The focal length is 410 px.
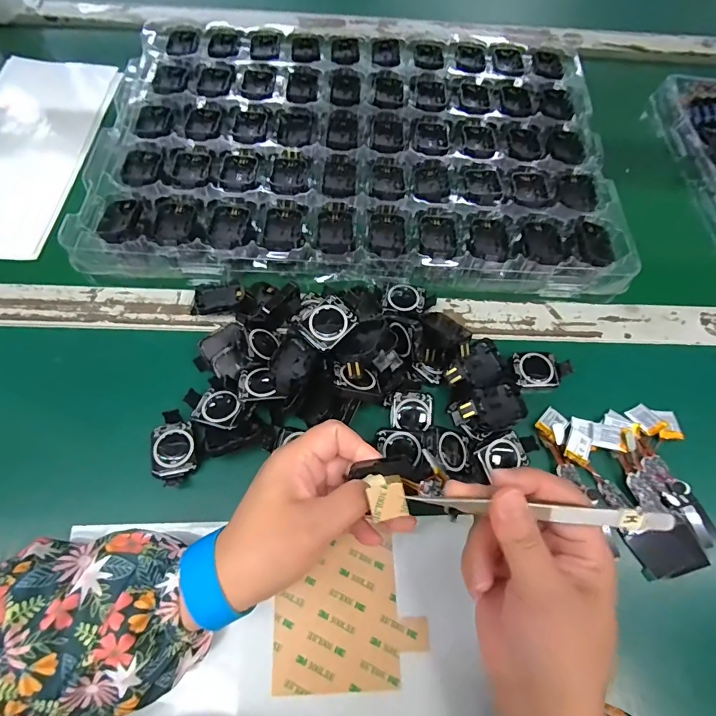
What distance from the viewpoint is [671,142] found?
50.1cm

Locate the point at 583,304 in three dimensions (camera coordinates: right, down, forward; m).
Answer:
(0.212, -0.050, 0.393)

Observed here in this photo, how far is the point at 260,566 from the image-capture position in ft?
0.69

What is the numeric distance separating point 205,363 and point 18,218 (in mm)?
373

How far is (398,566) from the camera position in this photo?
0.933 ft

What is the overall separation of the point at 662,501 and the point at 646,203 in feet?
1.22

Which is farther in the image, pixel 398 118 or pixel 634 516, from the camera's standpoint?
pixel 398 118

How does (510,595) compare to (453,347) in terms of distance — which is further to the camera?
(453,347)

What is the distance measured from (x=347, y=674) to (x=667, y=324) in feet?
1.29

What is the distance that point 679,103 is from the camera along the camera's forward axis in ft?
1.67

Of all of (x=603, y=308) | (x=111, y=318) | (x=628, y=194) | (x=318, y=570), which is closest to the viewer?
(x=318, y=570)

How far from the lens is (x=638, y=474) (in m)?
0.31

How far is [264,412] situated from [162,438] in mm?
78

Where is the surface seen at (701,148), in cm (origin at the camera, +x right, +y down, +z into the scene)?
(39.5, -24.1, 49.0)

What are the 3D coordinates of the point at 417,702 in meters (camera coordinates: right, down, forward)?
(0.037, 0.214, 0.250)

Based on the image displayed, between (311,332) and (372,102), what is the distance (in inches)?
11.77

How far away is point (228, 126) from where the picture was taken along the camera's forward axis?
426 mm

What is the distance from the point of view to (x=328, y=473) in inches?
10.24

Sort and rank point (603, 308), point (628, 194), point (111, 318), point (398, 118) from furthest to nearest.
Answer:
point (628, 194) > point (398, 118) > point (603, 308) > point (111, 318)

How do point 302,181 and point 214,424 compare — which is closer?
point 214,424

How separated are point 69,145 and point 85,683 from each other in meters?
0.58

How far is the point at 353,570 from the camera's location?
0.922 ft

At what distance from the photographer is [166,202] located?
1.232 feet
